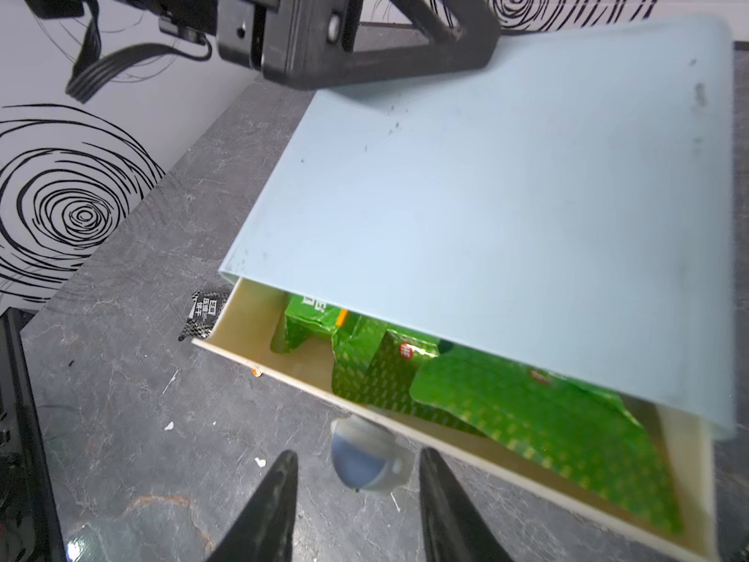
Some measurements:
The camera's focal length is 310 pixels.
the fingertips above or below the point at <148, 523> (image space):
Above.
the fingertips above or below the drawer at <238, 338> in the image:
Below.
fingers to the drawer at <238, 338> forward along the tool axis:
7.3 cm.
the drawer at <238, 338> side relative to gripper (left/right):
Left.
